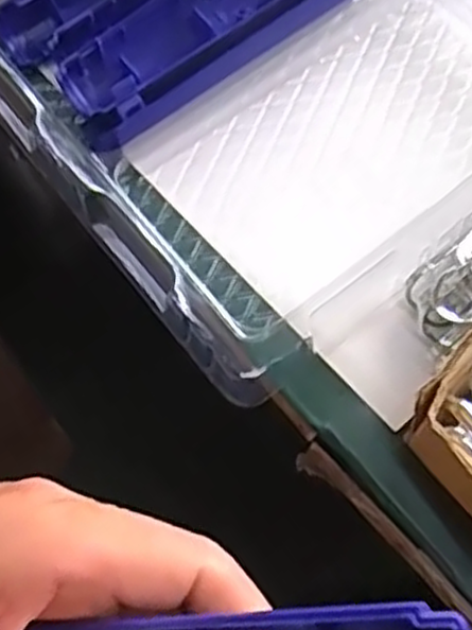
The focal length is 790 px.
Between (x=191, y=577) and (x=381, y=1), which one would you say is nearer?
(x=191, y=577)

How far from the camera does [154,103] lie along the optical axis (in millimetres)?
342

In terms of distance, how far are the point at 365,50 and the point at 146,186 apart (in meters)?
0.130

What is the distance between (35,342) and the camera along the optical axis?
1.111m

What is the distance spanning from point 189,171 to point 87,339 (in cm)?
80.0

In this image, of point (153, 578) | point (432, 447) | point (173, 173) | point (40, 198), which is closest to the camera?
point (153, 578)

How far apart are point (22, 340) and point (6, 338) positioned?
0.072 ft

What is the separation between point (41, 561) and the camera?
197 millimetres

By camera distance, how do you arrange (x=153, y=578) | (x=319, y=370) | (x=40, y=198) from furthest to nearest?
(x=40, y=198) > (x=319, y=370) > (x=153, y=578)

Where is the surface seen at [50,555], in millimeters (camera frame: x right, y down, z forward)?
(-46, 60, 197)

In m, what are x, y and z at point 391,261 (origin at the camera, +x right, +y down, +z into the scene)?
(0.066, -0.023, 0.333)

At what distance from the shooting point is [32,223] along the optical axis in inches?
41.19

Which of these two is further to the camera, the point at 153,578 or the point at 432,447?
the point at 432,447

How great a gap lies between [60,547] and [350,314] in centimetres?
17.1

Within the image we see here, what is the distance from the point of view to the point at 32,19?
14.62 inches

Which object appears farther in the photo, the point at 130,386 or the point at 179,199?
the point at 130,386

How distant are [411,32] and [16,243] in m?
0.764

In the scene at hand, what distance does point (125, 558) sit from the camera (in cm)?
20.3

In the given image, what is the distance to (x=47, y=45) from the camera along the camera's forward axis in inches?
14.17

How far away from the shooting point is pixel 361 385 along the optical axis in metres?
0.326

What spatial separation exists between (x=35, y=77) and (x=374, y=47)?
167mm

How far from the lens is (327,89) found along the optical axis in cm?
37.8

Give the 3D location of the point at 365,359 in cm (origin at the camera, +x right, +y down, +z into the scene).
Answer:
(5.3, 1.8, 32.8)
